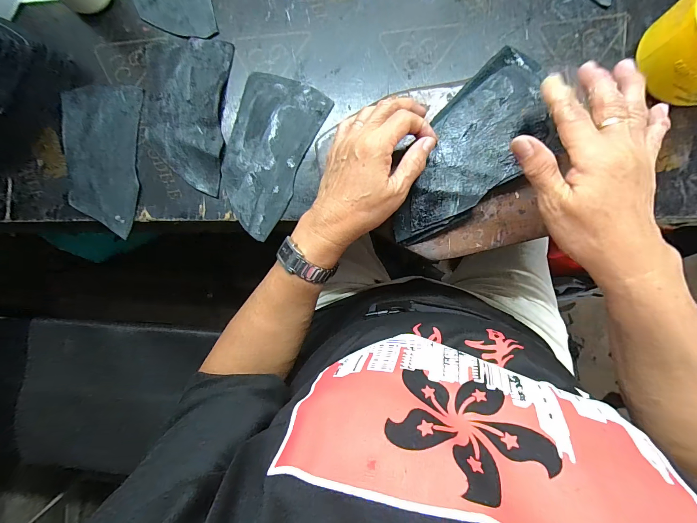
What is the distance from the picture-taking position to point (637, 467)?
6.34 inches

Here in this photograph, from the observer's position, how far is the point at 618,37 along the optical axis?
0.317 meters

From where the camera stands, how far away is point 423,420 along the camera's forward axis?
0.180 meters

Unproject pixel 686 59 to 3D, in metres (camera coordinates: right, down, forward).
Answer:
(0.290, -0.174, 0.267)

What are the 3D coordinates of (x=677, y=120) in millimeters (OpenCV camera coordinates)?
(332, -143, 314)

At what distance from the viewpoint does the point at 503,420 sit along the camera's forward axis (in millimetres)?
184

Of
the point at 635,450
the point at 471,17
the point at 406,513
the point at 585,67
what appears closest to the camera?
the point at 406,513

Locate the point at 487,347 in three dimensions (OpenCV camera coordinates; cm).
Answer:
(11.8, 7.3, 26.5)

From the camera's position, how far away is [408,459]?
165 millimetres

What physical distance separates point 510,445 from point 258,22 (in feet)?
1.469

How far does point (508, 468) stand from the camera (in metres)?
0.162

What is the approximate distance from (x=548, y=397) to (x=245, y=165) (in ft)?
1.109

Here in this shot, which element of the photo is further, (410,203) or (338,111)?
(338,111)

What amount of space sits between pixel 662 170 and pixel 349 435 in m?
0.392

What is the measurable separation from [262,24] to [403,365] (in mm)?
383

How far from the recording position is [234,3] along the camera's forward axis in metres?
0.344

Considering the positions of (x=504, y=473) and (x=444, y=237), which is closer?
(x=504, y=473)

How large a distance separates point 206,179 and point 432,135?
24.0 centimetres

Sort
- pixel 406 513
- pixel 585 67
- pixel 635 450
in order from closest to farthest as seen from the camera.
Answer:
pixel 406 513, pixel 635 450, pixel 585 67

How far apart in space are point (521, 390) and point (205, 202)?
0.337 m

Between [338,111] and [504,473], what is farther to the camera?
[338,111]

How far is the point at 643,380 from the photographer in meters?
0.243

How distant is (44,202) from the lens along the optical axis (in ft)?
1.114
